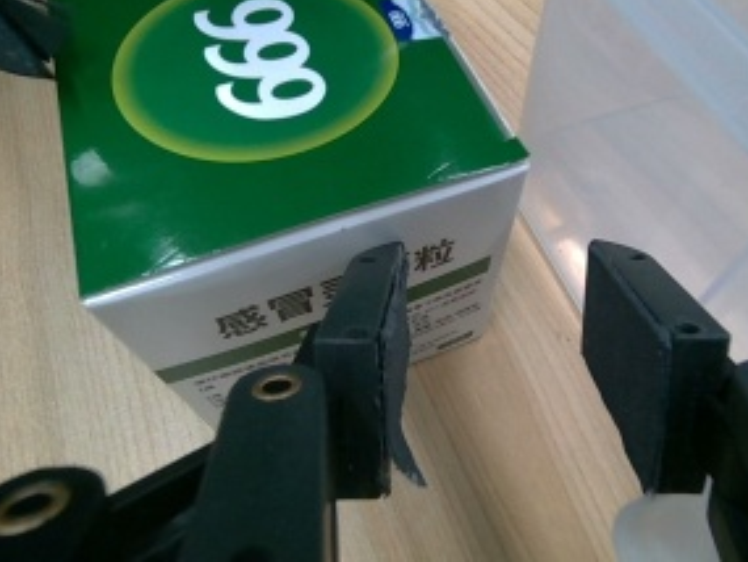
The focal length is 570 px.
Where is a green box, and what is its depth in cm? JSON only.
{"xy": [276, 169], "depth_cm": 9.7}
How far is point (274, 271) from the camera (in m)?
0.081
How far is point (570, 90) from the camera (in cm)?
15.8
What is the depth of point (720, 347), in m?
0.069
